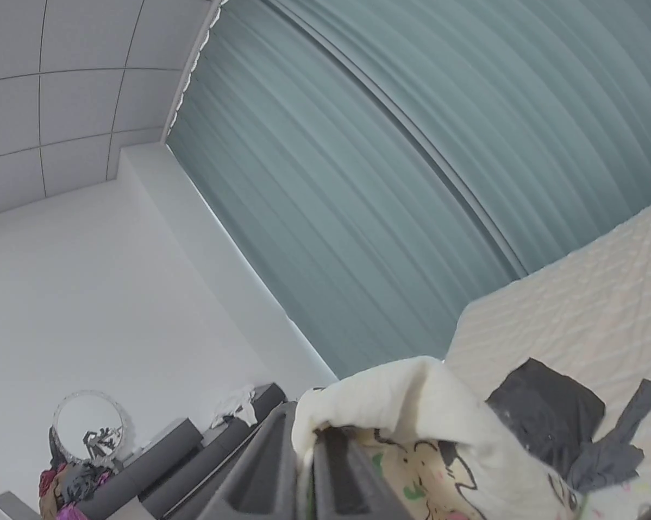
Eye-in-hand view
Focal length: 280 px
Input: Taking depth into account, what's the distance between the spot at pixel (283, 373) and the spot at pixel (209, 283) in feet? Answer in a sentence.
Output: Measured point to point, the spot at pixel (283, 373) and the spot at pixel (209, 283) are 2.9 feet apart.
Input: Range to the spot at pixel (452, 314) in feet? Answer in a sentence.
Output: The spot at pixel (452, 314) sits 5.2 feet from the camera.
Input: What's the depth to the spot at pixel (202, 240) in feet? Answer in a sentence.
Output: The spot at pixel (202, 240) sits 7.0 feet from the camera.
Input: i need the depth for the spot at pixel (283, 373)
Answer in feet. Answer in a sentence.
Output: The depth at the spot at pixel (283, 373) is 6.6 feet.
